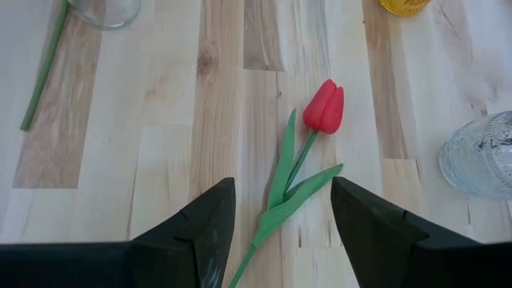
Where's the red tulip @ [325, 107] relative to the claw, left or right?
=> Hmm, right.
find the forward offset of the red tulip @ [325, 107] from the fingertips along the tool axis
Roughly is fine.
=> About 0.12 m.
